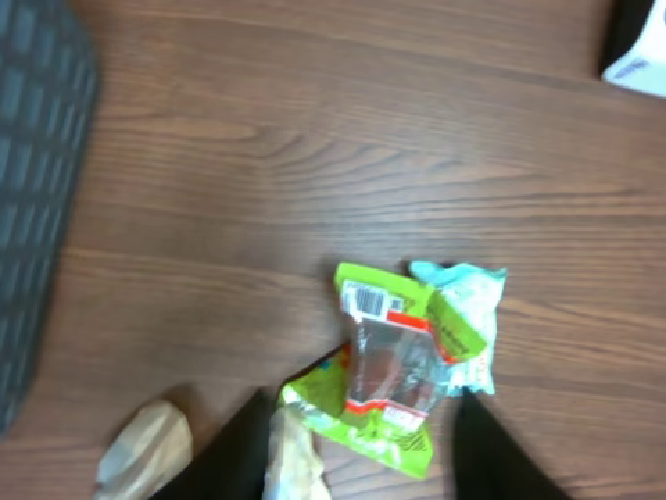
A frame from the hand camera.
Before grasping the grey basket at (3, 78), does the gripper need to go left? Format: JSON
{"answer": true}
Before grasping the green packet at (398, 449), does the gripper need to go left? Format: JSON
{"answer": false}
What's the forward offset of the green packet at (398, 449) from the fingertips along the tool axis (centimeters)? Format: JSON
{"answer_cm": 19.8}
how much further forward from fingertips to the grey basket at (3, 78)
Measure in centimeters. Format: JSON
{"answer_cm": 17.4}
